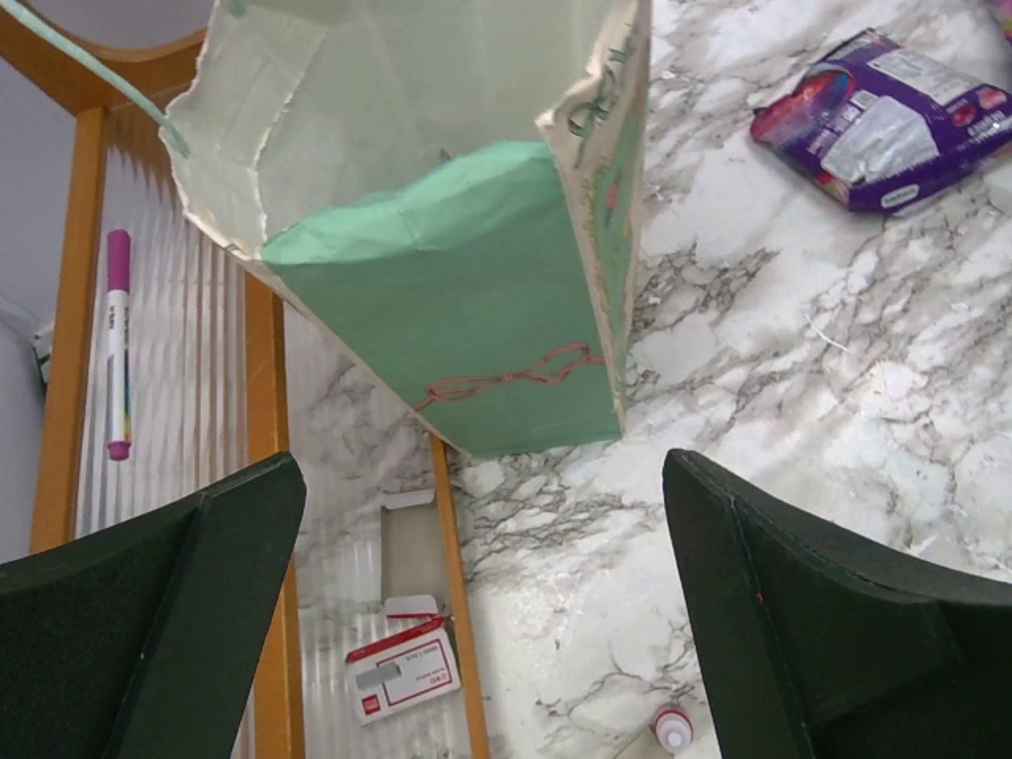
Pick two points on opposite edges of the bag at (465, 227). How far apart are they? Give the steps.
Actual size ≈ 18.4 cm
Opposite edges: (201, 227), (638, 227)
Apparent size = 638 - 201 = 437 px
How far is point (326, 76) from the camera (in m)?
0.320
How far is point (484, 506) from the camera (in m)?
0.424
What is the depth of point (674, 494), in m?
0.141
